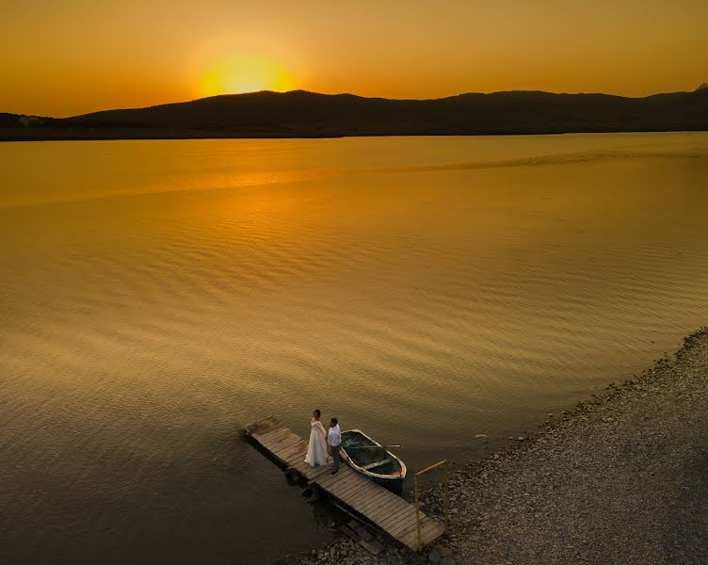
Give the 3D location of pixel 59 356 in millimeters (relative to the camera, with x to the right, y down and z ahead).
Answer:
(-12417, 3119, 22672)

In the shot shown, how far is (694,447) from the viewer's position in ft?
49.7

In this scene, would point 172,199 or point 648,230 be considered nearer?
point 648,230

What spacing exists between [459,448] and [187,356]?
12207 mm

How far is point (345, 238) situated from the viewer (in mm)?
41969

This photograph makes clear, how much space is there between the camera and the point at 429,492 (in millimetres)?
14180

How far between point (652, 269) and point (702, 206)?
88.5ft

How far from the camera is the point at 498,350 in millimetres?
22297

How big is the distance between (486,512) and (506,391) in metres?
6.93

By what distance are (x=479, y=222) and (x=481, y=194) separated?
55.8ft

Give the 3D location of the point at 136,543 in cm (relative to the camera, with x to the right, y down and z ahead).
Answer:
(-544, 655, 1346)

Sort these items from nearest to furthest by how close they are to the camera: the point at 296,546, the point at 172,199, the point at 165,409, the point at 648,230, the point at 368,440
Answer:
the point at 296,546 → the point at 368,440 → the point at 165,409 → the point at 648,230 → the point at 172,199

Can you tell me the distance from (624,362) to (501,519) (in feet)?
36.8

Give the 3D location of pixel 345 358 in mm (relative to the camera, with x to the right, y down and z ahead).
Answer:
(-368, 3119, 22109)

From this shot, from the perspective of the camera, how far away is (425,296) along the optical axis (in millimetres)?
28625

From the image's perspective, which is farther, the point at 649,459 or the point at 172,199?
the point at 172,199

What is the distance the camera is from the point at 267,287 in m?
30.8

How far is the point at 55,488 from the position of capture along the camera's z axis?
15.3 m

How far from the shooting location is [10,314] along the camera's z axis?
27.5 meters

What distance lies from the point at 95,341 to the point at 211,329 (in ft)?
16.5

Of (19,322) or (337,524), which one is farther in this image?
(19,322)

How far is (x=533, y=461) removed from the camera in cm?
1519

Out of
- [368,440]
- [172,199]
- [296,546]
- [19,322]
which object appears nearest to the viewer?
[296,546]
